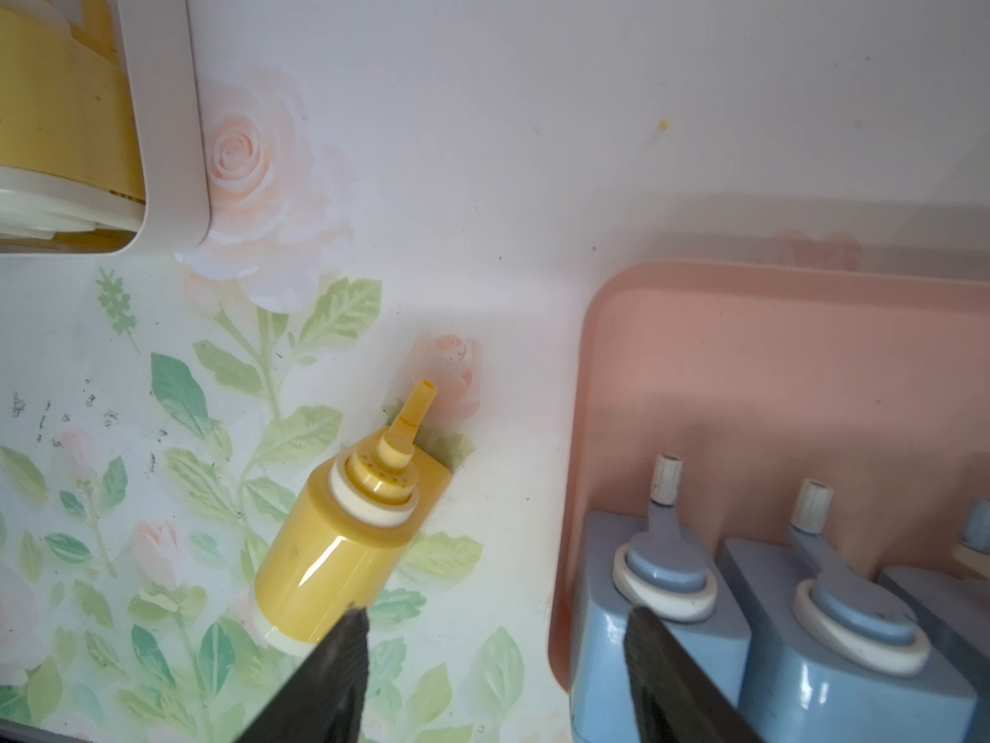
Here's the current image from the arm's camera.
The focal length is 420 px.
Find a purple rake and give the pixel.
not visible
what is distance of the loose yellow sharpener to the camera
roughly 148 mm
